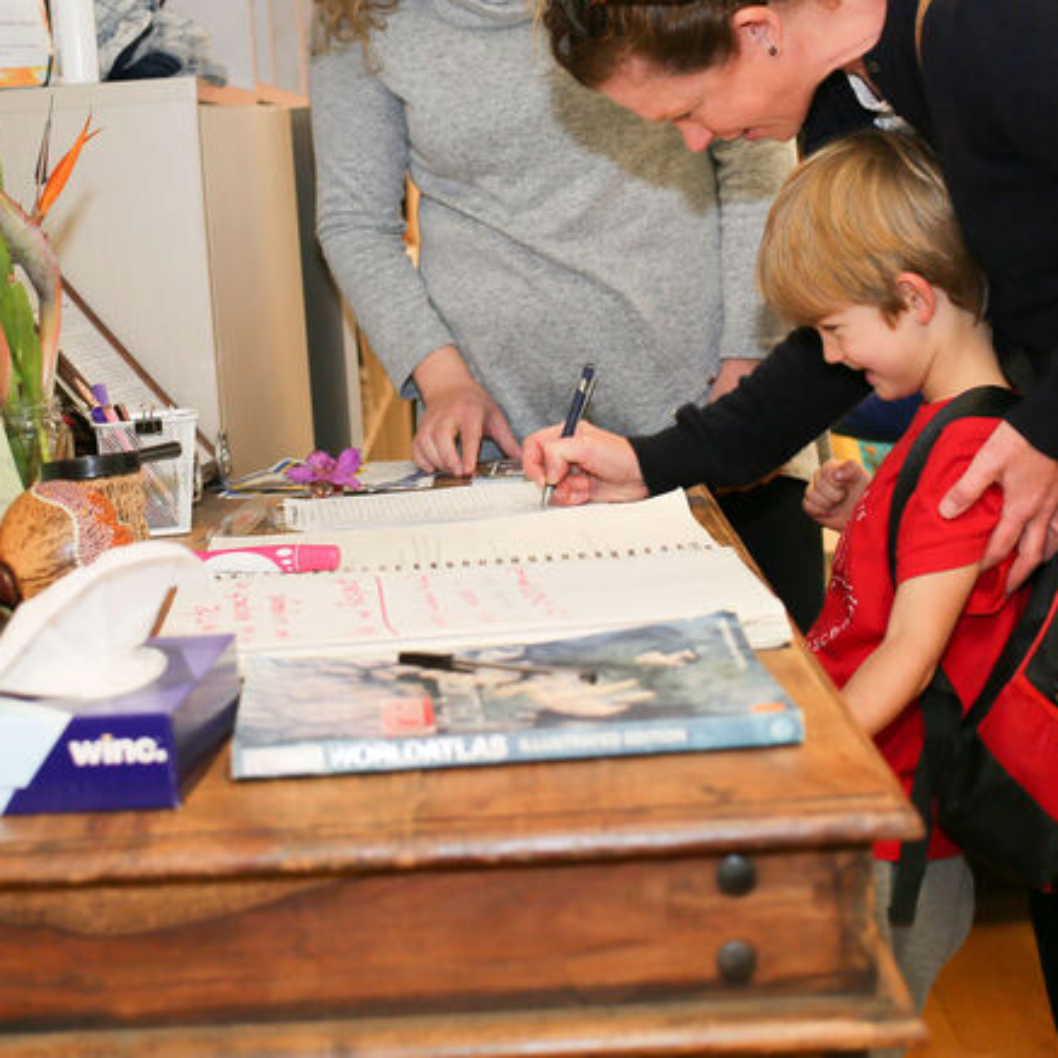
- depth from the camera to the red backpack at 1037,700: 197.0cm
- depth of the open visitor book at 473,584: 188.9cm
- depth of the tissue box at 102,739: 153.2cm
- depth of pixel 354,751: 156.0cm
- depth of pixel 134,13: 274.1cm
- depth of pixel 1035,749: 196.9cm
